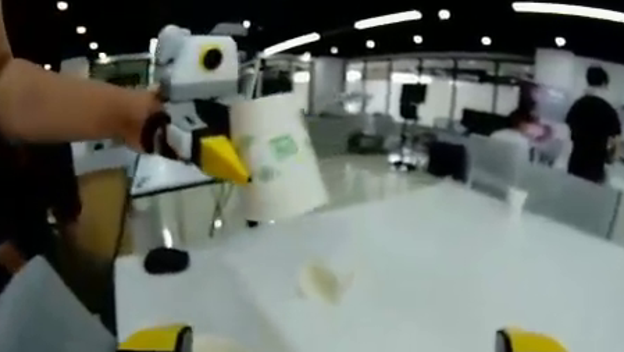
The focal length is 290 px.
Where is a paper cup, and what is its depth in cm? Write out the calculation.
Location: (268, 134)
Edges: (267, 97), (287, 217)
Size in the image = √((287 − 267)² + (217 − 97)²) = 122 px
True size ≈ 8.3 cm
Depth = focal length × true size ÷ size in the image = 290 × 8.3 ÷ 122 = 19.7 cm
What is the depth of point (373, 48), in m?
5.970
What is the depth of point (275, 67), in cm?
581.2
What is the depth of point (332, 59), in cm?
592.2
